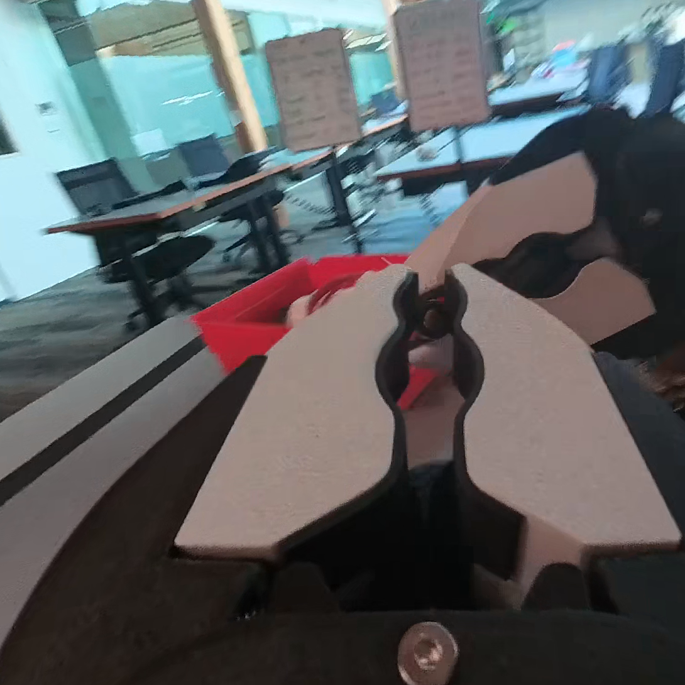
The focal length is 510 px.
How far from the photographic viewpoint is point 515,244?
0.525 feet

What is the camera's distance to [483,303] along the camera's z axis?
4.11 inches

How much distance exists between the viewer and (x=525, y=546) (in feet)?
0.216

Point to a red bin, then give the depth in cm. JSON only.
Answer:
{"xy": [274, 312], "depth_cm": 74.0}

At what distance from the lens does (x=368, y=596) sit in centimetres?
32.6

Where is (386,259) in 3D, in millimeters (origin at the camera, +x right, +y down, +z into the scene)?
(68, -117, 691)

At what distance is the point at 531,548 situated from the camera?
0.065m

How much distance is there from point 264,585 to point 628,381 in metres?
0.064

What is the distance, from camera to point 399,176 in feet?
6.014

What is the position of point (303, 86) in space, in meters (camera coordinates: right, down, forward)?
(-0.100, -0.780, 1.525)

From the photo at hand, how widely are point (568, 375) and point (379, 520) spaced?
0.041m

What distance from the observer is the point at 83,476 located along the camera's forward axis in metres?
0.597

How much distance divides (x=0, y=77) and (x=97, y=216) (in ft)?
10.900

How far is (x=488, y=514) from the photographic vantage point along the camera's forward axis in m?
0.068
